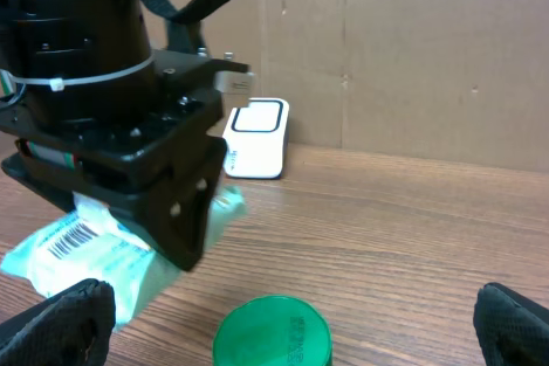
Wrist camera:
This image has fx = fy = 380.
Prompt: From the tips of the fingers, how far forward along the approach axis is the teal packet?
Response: 7.7 centimeters.

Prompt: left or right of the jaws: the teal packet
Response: Left.

